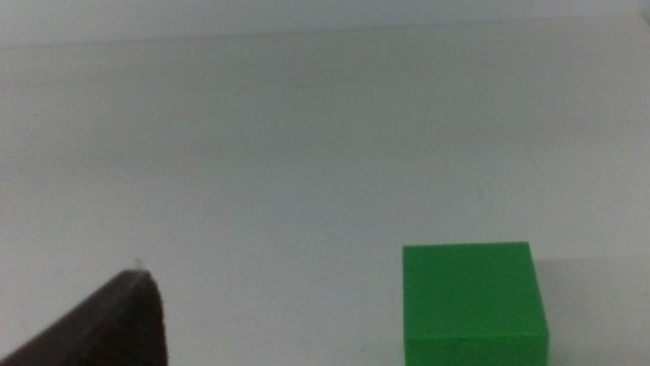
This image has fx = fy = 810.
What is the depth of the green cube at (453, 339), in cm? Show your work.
Actual span ≈ 5.0 cm
Edges: (403, 341), (547, 337)
Apparent span = √((547 − 403)² + (341 − 337)²) = 144 px
Distance from the camera = focal length × actual span / apparent span = 810 × 5.0 / 144 = 28.1 cm
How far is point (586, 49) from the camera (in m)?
0.608
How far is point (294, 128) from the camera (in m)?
0.522
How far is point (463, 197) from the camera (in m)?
0.454
